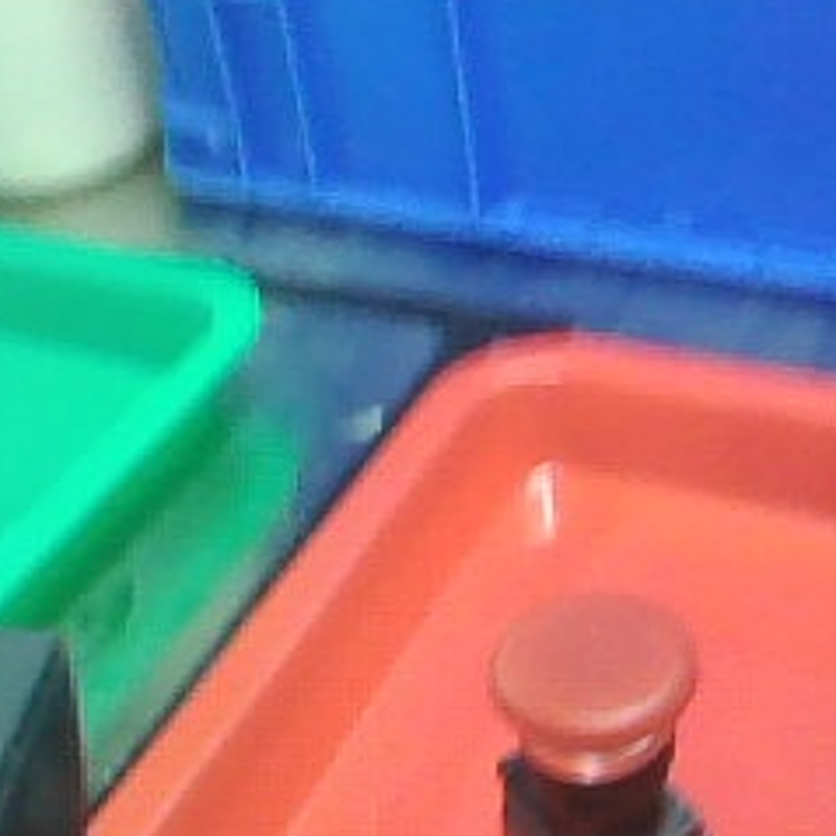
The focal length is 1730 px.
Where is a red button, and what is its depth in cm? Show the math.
Pixel: (599, 806)
Edges: (507, 818), (687, 799)
Span in pixels = √((687 − 507)² + (818 − 799)²) = 181 px
True span ≈ 3.5 cm
Distance = focal length × true span / span in pixels = 1730 × 3.5 / 181 = 33.5 cm
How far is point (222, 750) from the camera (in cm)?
37.0
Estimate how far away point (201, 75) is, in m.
0.601
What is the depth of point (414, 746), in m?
0.400
